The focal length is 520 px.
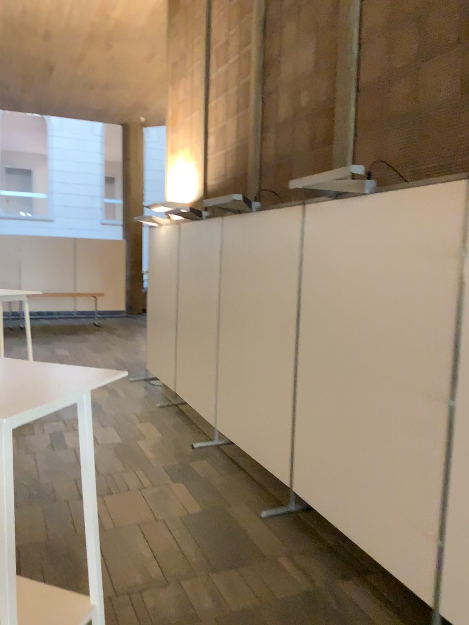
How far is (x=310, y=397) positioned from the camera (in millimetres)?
3080

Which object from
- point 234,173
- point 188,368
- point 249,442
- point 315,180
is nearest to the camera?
point 315,180

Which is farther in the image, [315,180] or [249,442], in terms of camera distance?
[249,442]

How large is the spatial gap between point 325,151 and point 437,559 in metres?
2.39

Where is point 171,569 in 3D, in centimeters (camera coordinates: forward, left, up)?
(264, 32, -134)

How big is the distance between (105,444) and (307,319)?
2.18 metres

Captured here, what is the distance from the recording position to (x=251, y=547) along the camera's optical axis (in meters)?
2.86

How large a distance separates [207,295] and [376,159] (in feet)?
6.64

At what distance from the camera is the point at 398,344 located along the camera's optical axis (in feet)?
7.81

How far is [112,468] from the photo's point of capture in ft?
12.6

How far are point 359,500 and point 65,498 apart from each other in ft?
6.20

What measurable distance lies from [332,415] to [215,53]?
3.76 metres

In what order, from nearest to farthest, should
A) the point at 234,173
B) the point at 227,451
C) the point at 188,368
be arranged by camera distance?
the point at 227,451
the point at 234,173
the point at 188,368

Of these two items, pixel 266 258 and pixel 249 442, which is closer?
pixel 266 258

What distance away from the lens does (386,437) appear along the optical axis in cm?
246

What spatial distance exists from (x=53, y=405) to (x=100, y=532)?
1783 mm

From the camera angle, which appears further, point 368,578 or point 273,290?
point 273,290

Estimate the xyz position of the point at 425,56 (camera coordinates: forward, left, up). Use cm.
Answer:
(254, -94, 122)

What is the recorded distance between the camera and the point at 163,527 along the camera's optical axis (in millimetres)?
3045

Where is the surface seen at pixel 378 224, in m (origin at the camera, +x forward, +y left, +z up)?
(2.50, -0.70, 0.39)

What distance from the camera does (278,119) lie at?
3.88 meters

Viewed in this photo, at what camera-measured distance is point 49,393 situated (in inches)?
61.3

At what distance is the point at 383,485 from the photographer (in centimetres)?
247
